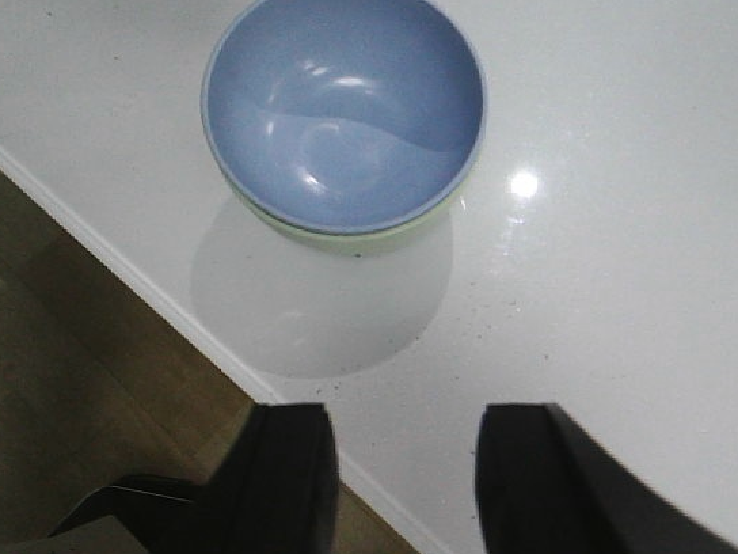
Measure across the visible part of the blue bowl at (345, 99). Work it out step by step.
True size ≈ 13.5 cm
Opposite edges: (202, 105), (483, 105)
Size in pixels = 483 - 202 = 281 px
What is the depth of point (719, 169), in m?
0.38
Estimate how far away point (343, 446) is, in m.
0.32
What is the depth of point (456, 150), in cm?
34.2
